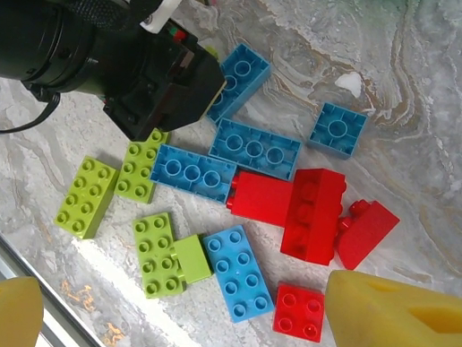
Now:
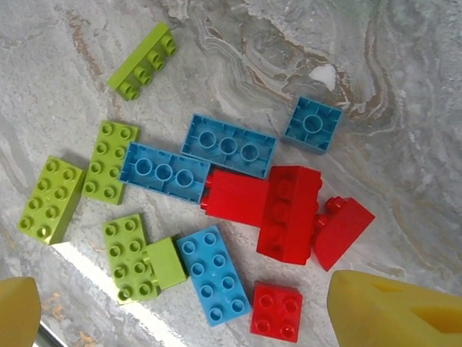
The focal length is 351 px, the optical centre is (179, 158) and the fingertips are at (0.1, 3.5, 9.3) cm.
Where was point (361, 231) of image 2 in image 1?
[385, 234]
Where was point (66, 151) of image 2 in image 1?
[101, 153]
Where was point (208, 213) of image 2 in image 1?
[233, 213]
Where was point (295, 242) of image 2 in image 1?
[317, 243]
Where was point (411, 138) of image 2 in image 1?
[439, 144]
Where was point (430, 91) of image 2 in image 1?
[458, 98]
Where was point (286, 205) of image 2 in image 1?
[309, 207]
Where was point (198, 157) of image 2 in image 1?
[225, 159]
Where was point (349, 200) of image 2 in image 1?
[373, 203]
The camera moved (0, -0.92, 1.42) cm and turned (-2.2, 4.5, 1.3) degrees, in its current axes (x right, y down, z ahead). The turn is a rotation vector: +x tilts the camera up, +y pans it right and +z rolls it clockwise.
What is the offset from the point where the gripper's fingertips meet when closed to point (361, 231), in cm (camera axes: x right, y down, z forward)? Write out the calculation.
Match in image 1: (385, 234)
Lens distortion: small
Without the rotation = (385, 234) rotated by (2.2, -4.5, -1.3) degrees = (350, 213)
Disparity in y = 213 - 231 = -18 px
Pixels from centre = 213 - 158 = 55 px
Depth = (focal length * move down - pixels from centre * move ahead) / disparity = (351 * (-0.92) - 55 * 1.42) / (-18) = (-322.92 - 78.1) / (-18) = -401.02 / (-18) = 22.3 cm
Right of the camera ≈ 11.7 cm
Down from the camera ≈ 4.7 cm
From the fingertips = (right, down, depth) - fingertips = (11.7, 4.7, 22.3) - (0.1, 3.5, 9.3) = (11.6, 1.2, 13.0) cm
Between the fingers? no
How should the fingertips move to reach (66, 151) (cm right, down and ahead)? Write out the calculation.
Match in image 1: (101, 153)
Lens distortion: small
Without the rotation = (101, 153) rotated by (2.2, -4.5, -1.3) degrees = (71, 141)
Disparity in y = 141 - 151 = -10 px
Pixels from centre = 141 - 158 = -17 px
Depth = (focal length * move down - pixels from centre * move ahead) / disparity = (351 * (-0.92) - (-17) * 1.42) / (-10) = (-322.92 - (-24.14)) / (-10) = -298.78 / (-10) = 29.9 cm
Right of the camera = (x - centre x) * depth / focal length = (66 - 179) * 29.9 / 351 = -9.6 cm
Down from the camera = (y - centre y) * depth / focal length = (151 - 158) * 29.9 / 351 = -0.6 cm
From the fingertips = (right, down, depth) - fingertips = (-9.6, -0.6, 29.9) - (0.1, 3.5, 9.3) = (-9.7, -4.1, 20.6) cm
Between the fingers? no
